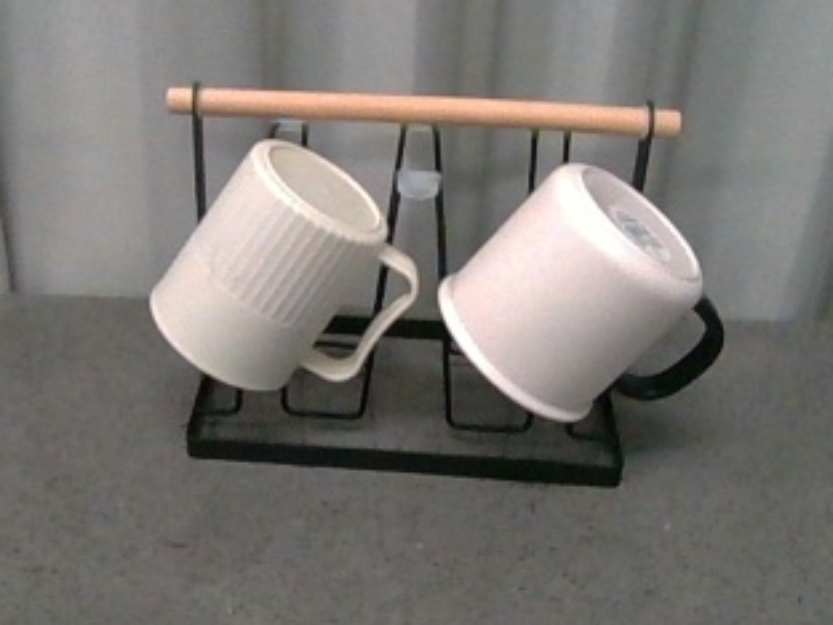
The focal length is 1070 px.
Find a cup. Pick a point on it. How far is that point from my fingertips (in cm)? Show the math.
Where the fingertips would meet: at (381, 551), depth ~ 10.0 cm
Cup: at (287, 239), depth ~ 47.4 cm
Forward = object depth - fingertip depth = 47.4 - 10.0 = 37.4 cm
Right of the fingertips ~ -1.3 cm
Down from the fingertips ~ -5.5 cm
Distance = sqrt(forward**2 + right**2 + down**2) = sqrt(37.4**2 + (-1.3)**2 + (-5.5)**2) = 37.8 cm
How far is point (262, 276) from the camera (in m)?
0.483
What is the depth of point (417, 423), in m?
0.580
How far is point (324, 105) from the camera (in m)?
0.517
